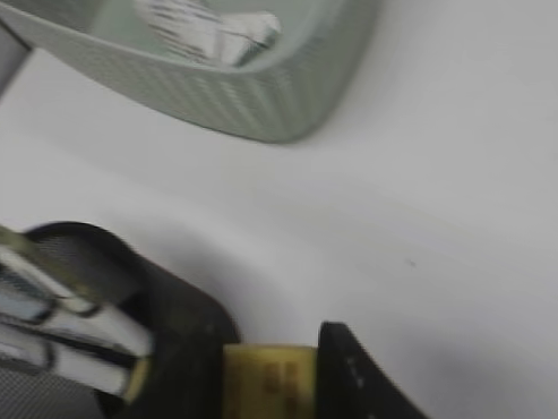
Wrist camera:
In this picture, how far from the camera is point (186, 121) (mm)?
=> about 322mm
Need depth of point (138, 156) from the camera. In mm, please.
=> about 322mm
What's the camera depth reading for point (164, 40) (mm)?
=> about 314mm
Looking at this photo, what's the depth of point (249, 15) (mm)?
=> about 322mm
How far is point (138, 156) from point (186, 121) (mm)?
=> about 34mm
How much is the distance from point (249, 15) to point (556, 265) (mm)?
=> about 207mm
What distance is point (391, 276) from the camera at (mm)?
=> about 268mm
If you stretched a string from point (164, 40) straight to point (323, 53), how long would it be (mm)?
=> about 119mm
